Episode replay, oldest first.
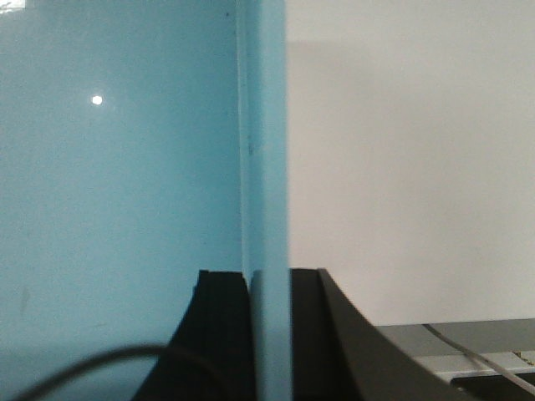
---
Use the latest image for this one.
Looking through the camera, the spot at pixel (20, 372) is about nineteen centimetres away.
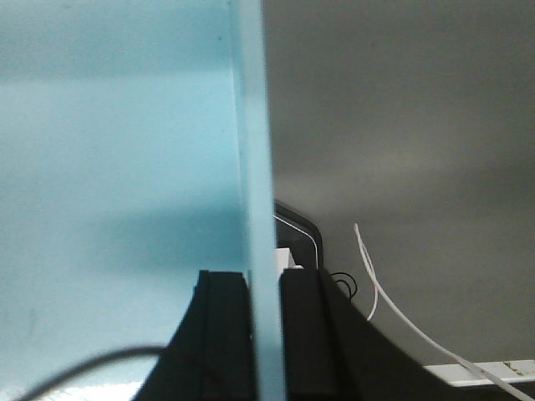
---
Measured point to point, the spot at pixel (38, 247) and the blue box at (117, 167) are five centimetres apart.
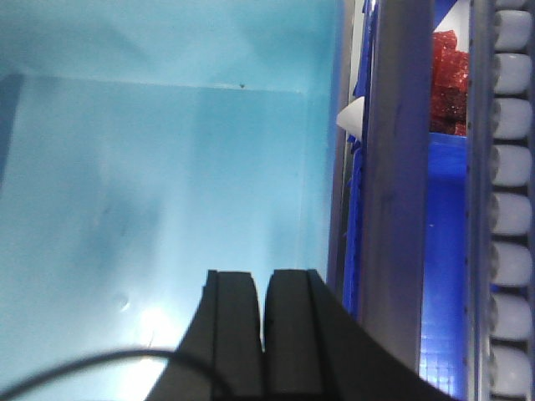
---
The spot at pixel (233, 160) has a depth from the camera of twenty-seven centimetres.
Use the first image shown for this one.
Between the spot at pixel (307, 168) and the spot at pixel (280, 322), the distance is twenty-four centimetres.
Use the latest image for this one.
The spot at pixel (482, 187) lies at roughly twenty-eight centimetres from the camera.
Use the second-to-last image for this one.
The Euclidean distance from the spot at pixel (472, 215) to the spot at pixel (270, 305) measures one hundred six centimetres.
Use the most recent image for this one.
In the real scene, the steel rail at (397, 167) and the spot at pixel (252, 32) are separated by twelve centimetres, point to point.
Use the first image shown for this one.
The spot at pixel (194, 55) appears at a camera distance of nineteen centimetres.
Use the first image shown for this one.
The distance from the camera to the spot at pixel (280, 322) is eight centimetres.
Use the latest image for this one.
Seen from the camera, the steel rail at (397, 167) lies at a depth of twenty-five centimetres.
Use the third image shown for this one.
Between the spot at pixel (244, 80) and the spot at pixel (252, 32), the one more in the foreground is the spot at pixel (252, 32).
